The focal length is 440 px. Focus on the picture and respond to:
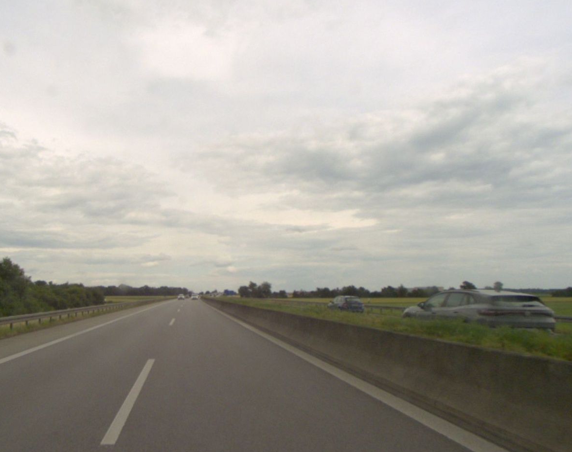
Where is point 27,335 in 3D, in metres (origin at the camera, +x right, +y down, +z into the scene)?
(-11.00, 4.52, 16.55)

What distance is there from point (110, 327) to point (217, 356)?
11.9 meters

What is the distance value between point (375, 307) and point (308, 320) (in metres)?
18.9

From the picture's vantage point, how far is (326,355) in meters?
10.2

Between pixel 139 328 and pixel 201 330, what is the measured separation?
11.0 feet

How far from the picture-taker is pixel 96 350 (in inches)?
469

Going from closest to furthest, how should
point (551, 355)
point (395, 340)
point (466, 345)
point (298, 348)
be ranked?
point (551, 355) → point (466, 345) → point (395, 340) → point (298, 348)

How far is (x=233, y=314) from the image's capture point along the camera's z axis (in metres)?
30.2

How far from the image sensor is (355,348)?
8976mm

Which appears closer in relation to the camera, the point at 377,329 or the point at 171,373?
the point at 171,373

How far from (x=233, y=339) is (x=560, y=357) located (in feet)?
35.5

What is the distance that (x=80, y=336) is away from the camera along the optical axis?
1610cm

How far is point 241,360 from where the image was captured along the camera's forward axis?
33.7ft

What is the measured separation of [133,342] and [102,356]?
3.39 m

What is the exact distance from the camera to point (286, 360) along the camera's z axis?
1037cm

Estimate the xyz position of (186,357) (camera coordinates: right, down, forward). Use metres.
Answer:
(-2.56, 3.34, 10.77)

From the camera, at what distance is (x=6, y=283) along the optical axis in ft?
204

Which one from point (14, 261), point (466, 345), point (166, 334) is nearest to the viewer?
point (466, 345)

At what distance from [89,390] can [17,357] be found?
5295 millimetres

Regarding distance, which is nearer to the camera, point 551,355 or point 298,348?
point 551,355

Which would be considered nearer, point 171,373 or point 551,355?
point 551,355

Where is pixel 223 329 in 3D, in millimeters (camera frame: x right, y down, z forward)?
(-2806, 4498, 18863)

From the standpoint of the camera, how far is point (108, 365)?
9.34 meters
